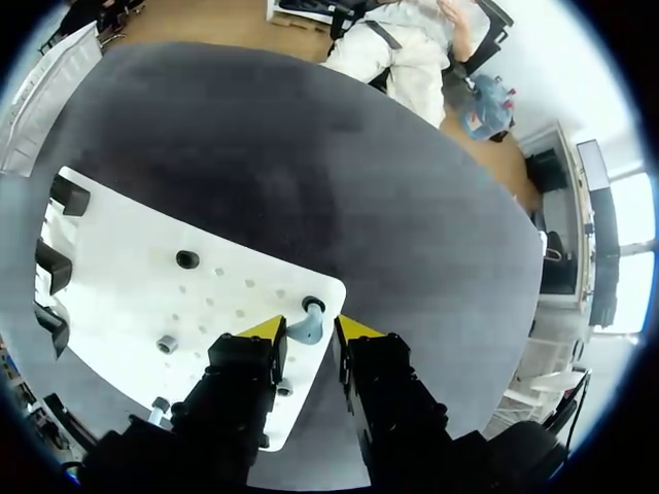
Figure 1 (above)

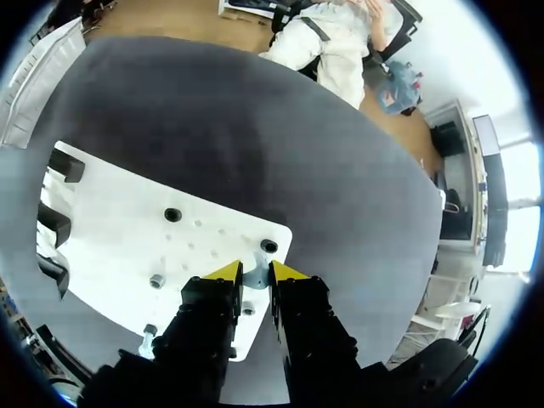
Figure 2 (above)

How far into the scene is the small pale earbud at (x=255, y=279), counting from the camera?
10.2 cm.
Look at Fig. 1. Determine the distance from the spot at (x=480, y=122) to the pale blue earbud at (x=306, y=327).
175.6 cm.
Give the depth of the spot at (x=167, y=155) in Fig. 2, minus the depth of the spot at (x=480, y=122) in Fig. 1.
-92.4 cm.
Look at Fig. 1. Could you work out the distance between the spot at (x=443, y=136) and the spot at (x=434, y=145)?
2.5 cm.
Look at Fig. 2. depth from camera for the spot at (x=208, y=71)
15.3 cm.
